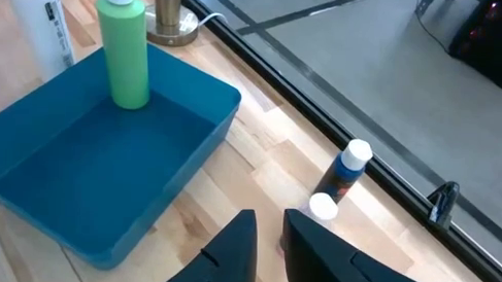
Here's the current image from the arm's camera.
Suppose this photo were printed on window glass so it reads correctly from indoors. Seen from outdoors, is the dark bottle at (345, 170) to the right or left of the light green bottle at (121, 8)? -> left
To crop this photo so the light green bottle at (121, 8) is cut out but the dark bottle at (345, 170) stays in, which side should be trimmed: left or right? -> left
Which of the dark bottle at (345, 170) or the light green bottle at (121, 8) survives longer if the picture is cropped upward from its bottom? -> the light green bottle
